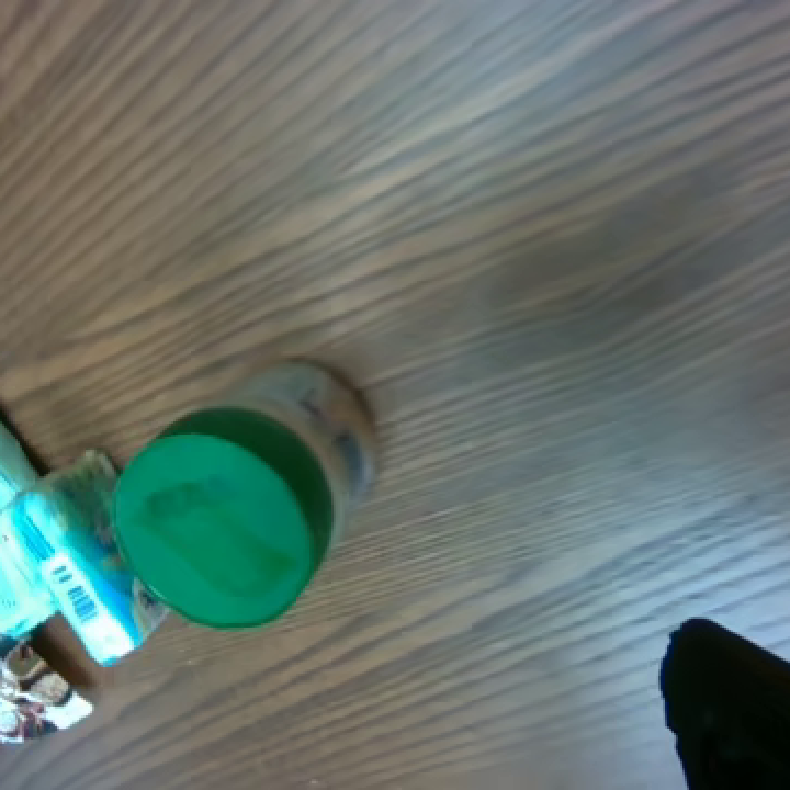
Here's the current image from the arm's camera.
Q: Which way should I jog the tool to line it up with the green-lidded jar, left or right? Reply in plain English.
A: Left, no doubt.
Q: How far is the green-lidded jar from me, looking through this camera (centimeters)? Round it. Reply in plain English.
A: Looks like 20 cm.
